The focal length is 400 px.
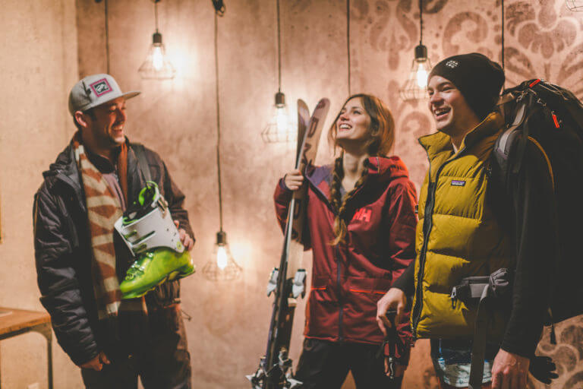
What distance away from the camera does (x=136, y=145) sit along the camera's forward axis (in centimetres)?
194

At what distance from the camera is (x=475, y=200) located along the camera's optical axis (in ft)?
3.84

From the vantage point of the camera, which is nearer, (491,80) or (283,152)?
(491,80)

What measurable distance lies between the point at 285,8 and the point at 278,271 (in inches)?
68.0

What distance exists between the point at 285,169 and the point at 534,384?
74.4 inches

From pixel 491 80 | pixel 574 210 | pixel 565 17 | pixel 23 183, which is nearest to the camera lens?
pixel 574 210

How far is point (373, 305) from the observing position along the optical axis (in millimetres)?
1682

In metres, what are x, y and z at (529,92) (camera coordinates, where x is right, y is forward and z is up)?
(0.67, 1.13, 0.29)

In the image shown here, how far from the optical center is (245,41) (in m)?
2.70

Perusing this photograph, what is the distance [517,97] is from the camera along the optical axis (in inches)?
45.9

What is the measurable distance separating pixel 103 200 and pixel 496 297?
1.52 meters

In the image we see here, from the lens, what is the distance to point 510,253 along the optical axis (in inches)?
44.9

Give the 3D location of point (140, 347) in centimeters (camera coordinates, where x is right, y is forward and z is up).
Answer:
(-67, 178, -67)

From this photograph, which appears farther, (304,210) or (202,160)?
(202,160)

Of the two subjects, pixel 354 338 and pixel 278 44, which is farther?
pixel 278 44

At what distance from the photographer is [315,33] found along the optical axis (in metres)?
2.58

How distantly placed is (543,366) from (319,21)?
7.26ft

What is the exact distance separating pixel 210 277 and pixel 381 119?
1.63 meters

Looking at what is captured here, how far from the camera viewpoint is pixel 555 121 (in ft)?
3.50

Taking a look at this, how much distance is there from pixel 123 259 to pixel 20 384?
142 cm

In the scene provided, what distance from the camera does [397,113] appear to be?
2.46 m

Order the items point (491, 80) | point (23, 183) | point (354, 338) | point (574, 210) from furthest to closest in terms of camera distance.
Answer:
point (23, 183)
point (354, 338)
point (491, 80)
point (574, 210)

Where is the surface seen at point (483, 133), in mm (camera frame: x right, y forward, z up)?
(568, 1192, 180)
